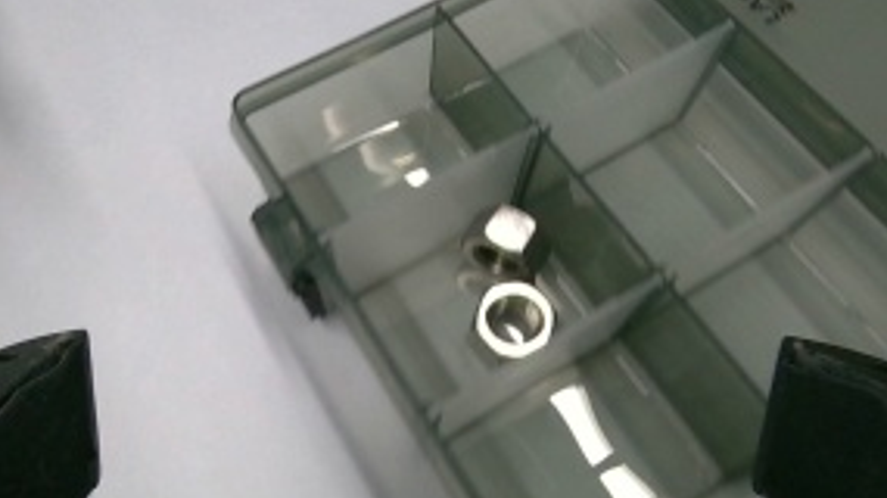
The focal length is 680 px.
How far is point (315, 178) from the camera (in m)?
0.21
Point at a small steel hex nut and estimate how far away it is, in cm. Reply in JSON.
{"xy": [505, 247], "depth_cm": 18.0}
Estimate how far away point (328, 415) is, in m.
0.18
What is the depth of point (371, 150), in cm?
21.7
